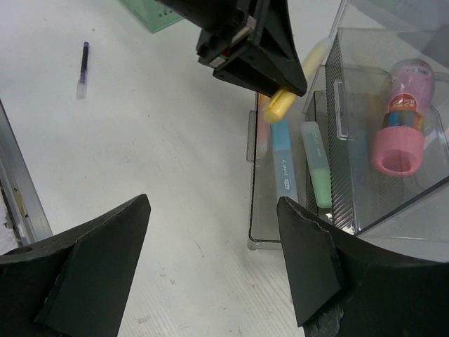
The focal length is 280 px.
If the frame were rotated by one half-turn, where would the pink marker pack located at (398, 150) sit relative to the blue pen located at (284, 171), left or right? Return JSON.
Answer:
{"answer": "left"}
If a laser pointer held at the blue pen located at (284, 171) put its dot on the pink marker pack located at (398, 150), in which direction across the image was it shining, right or left? Return JSON.
Answer:
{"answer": "right"}
From the wrist camera's view, if the gripper slides right, is it moving away from or toward the yellow highlighter located at (283, 100)? Return JSON.
Answer:
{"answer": "toward"}
